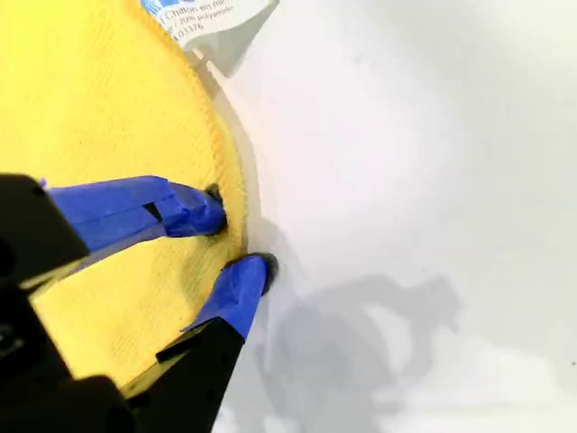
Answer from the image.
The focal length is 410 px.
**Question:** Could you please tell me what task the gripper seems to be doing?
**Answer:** Grasping the edge of a cloth

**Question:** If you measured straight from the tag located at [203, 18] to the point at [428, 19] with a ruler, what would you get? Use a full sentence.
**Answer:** In the real scene, the tag located at [203, 18] and the point at [428, 19] are separated by 7.6 cm, point to point.

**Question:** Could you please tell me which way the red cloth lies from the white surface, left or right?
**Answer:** Left, but the cloth is yellow

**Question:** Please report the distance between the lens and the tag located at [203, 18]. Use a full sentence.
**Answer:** Looking through the camera, the tag located at [203, 18] is about 14.3 cm away.

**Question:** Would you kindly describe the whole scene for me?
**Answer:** A dark gripper with blue-covered fingertips reaches in from the left, at the edge of a yellow cloth. The cloth has a white label with printed text and lies on a plain white surface. A grey shadow falls across the surface at the lower right.

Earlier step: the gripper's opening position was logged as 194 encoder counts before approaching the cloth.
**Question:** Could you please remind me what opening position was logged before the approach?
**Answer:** 194 encoder counts

